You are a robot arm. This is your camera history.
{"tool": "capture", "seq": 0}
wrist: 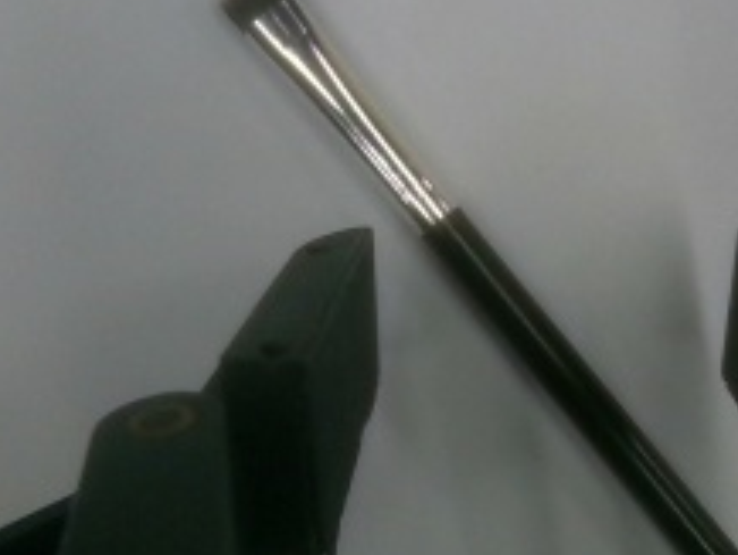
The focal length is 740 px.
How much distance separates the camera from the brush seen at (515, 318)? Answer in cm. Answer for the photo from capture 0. 11.8
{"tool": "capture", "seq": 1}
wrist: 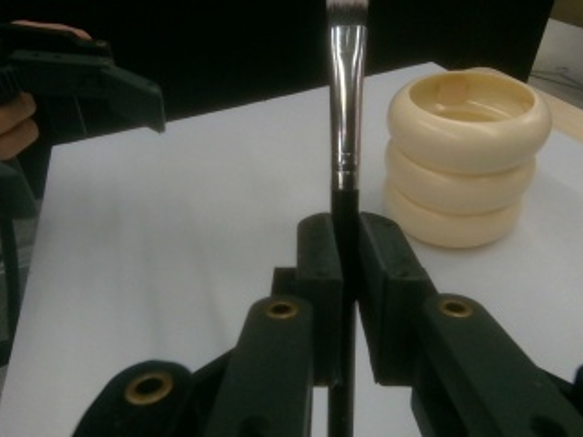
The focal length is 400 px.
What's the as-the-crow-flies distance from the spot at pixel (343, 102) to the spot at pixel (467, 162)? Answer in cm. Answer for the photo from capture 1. 17.6
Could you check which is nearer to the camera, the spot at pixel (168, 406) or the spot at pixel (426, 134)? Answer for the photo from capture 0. spot at pixel (168, 406)
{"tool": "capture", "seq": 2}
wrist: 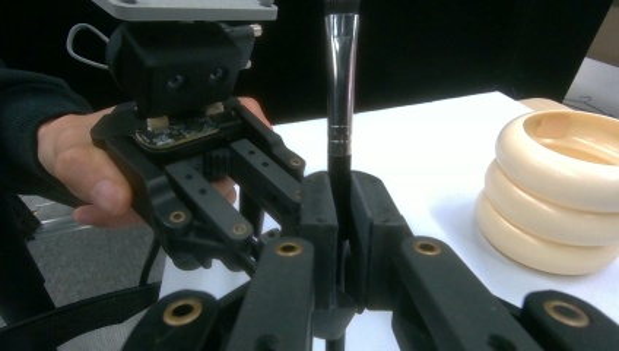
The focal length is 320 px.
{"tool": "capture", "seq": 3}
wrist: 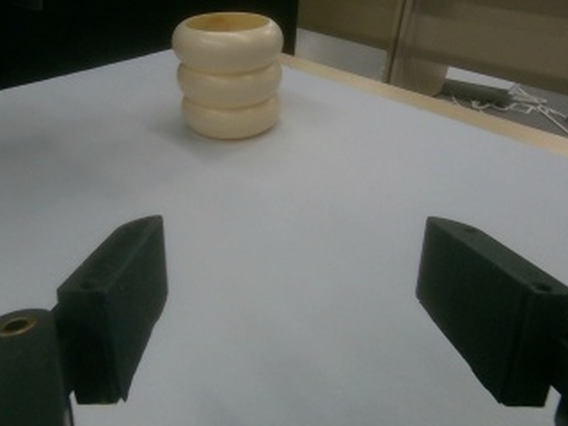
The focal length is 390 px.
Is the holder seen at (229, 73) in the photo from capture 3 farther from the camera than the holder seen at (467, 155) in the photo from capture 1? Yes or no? yes
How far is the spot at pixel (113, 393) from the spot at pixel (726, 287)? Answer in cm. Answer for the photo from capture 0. 10.1
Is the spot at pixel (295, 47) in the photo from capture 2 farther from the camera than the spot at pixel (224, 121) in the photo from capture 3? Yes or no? yes
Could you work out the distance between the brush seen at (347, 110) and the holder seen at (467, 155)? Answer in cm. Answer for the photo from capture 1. 17.1
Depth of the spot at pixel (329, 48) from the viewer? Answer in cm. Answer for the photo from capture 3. 236.2
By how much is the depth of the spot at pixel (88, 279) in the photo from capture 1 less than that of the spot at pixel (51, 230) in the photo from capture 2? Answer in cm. 91.2
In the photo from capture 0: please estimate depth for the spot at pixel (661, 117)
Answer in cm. 11.6
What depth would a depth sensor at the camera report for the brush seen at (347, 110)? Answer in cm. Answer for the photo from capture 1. 8.4
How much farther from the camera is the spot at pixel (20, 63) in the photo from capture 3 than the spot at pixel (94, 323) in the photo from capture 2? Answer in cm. 38.1
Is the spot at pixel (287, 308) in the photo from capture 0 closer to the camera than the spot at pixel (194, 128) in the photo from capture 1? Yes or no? yes
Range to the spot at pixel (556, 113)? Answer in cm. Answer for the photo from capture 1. 46.2
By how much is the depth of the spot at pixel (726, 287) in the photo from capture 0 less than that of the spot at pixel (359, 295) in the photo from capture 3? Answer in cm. 12.1
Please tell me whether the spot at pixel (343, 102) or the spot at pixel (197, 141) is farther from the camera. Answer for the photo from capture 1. spot at pixel (197, 141)
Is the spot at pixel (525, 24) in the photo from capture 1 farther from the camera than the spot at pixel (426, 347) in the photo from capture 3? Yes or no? yes
